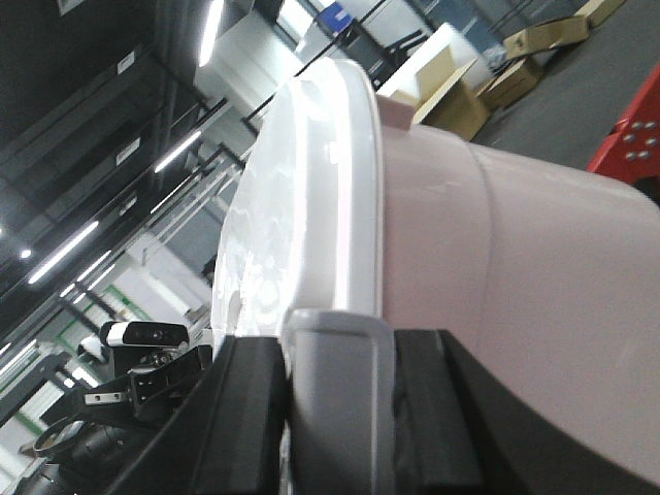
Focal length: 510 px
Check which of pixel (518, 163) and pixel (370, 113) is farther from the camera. Seen from the camera, of pixel (518, 163) and pixel (370, 113) the further one is pixel (518, 163).
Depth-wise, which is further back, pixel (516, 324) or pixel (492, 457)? Out of pixel (516, 324) and pixel (492, 457), the one further from the camera is pixel (516, 324).
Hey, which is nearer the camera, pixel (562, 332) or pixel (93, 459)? In the depth comparison of pixel (562, 332) and pixel (93, 459), the closer one is pixel (562, 332).
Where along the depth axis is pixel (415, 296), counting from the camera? The camera is separated from pixel (415, 296) by 0.117 meters.
